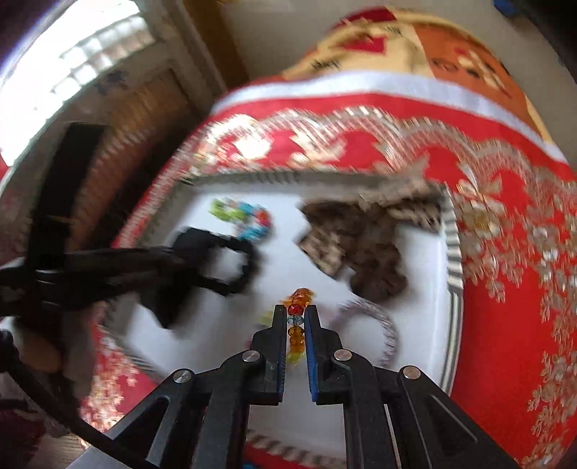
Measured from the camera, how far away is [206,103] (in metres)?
0.530

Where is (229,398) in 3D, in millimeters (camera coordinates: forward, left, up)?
(52, 17, -41)

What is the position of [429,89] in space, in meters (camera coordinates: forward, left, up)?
(0.198, -0.193, 0.231)

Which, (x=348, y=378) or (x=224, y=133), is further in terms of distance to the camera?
(x=224, y=133)

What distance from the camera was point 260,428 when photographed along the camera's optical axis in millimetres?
130

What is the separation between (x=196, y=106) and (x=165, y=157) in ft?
0.621

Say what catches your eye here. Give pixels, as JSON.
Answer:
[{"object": "grey-white bangle", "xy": [375, 324]}, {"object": "orange-yellow bead bracelet", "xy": [296, 333]}]

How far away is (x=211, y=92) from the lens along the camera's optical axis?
52.6 centimetres

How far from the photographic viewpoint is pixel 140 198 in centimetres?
45.7

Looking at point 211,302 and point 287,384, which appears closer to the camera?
point 287,384

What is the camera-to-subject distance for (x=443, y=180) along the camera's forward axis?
197mm

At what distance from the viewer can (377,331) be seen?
0.147 metres

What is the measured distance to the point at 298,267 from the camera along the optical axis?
19.1cm

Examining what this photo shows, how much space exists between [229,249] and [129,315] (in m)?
0.157

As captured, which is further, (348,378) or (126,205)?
(126,205)

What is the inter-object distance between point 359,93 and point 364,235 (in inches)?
8.93

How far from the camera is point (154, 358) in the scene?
18.2cm

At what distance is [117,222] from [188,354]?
0.435 meters
